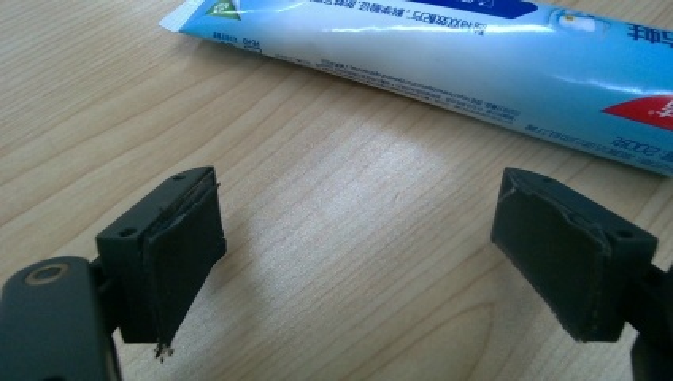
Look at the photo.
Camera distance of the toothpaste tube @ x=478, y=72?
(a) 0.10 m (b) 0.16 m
(a)
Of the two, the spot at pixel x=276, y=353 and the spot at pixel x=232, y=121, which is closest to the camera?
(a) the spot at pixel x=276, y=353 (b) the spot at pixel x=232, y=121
(a)
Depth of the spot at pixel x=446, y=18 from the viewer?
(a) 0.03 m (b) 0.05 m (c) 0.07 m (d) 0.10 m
(d)
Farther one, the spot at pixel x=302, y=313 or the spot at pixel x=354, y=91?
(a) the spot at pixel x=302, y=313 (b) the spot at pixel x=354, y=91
(b)
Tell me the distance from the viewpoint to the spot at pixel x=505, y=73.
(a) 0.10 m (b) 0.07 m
(a)
